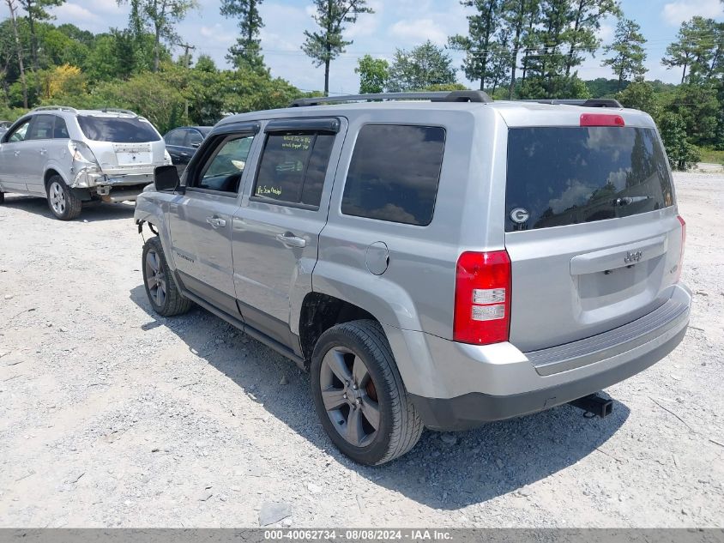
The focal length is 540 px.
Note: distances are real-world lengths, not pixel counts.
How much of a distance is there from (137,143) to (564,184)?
8958 mm

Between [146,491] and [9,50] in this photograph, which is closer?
[146,491]

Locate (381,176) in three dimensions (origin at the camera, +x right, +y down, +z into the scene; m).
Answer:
(0.10, -0.50, 2.82)

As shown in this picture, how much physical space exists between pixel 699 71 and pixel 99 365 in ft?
236

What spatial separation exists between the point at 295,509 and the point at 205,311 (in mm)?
3111

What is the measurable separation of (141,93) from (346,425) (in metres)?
33.0

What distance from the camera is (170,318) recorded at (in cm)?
526

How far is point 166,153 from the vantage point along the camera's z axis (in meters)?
10.3

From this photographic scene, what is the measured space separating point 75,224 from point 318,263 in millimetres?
8088

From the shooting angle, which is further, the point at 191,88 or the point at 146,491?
the point at 191,88

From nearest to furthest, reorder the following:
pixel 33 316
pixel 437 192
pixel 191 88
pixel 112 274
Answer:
pixel 437 192, pixel 33 316, pixel 112 274, pixel 191 88

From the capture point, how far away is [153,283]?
5.33 meters

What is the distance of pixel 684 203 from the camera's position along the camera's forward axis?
1268 centimetres

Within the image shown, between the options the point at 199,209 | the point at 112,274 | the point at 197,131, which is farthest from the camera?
the point at 197,131

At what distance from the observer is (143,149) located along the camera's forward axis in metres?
9.77

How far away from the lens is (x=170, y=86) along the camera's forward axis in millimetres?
33729

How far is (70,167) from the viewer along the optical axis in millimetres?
9270

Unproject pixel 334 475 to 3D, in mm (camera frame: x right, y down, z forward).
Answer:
(-153, 1122, 2943)

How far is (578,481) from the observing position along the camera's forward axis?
2.89 meters

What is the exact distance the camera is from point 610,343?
2.65m

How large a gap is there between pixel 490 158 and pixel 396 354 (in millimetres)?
1025

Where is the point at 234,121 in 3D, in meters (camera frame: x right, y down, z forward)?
(-0.98, -1.16, 4.14)

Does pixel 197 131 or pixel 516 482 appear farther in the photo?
pixel 197 131
